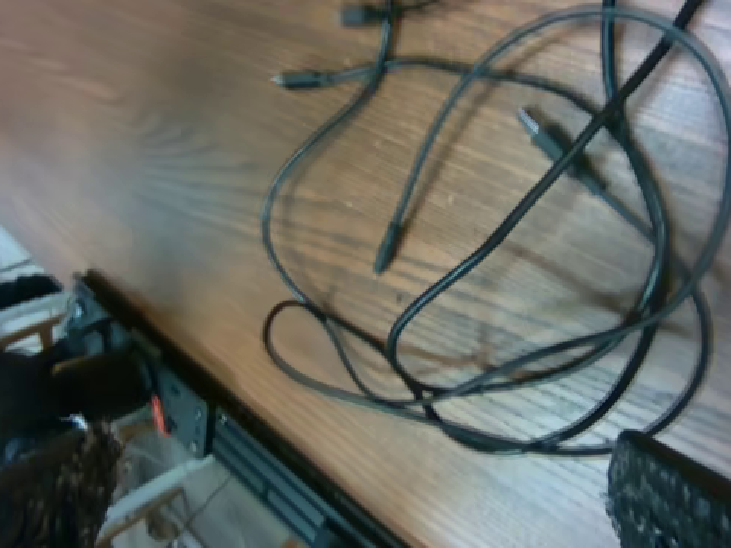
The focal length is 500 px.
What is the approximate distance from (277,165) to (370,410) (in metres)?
0.17

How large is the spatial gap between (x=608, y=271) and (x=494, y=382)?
8.7 centimetres

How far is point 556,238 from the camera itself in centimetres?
23.0

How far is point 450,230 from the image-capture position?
26.3 cm

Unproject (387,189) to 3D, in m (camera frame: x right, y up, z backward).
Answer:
(0.013, 0.048, -0.282)

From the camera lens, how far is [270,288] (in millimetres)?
365

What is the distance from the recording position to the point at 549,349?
9.64 inches

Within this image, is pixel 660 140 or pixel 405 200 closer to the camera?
pixel 660 140

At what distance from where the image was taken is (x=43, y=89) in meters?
0.52

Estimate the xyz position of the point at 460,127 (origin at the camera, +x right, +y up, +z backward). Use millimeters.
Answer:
(48, 74, -246)

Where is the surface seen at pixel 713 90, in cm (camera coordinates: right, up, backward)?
(13.1, 6.9, -18.2)

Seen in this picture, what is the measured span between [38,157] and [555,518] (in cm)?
62.2

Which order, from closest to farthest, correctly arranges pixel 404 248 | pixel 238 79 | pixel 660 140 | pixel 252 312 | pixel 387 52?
pixel 660 140, pixel 387 52, pixel 404 248, pixel 238 79, pixel 252 312

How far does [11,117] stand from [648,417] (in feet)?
2.31

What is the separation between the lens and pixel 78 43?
1.479 ft

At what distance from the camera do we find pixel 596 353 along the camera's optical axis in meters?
0.23

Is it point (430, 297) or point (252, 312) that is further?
point (252, 312)

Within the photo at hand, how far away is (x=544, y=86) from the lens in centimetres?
21.7

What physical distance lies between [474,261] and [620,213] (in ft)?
0.23

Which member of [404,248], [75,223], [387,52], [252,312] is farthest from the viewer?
[75,223]

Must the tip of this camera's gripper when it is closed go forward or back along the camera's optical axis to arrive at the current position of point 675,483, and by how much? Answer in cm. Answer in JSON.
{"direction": "back", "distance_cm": 2.1}

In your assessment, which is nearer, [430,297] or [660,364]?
[660,364]

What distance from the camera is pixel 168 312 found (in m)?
0.47

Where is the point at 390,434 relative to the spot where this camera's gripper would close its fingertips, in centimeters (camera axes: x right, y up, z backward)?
(1.6, -7.1, -23.1)

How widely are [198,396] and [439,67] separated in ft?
1.04

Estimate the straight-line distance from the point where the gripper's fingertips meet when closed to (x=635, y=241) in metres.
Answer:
0.17

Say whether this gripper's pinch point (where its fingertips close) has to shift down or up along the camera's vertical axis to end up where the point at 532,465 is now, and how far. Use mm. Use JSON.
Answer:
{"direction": "down", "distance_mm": 69}
